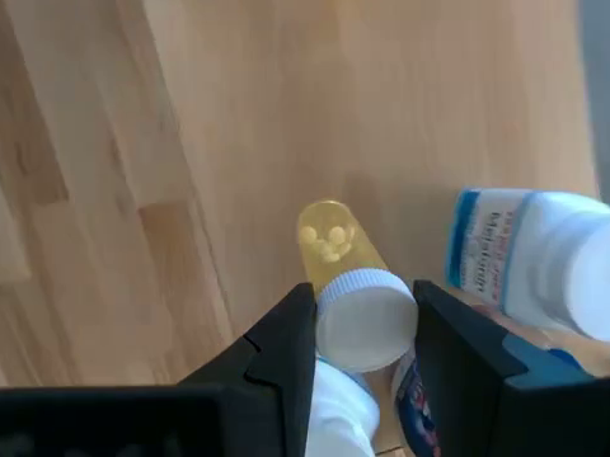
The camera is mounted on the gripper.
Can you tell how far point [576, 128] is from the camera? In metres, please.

0.197m

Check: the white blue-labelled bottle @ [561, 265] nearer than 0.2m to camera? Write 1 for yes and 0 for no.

1

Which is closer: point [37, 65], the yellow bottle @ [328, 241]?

The yellow bottle @ [328, 241]

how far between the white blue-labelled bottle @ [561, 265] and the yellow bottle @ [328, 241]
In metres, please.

0.078m

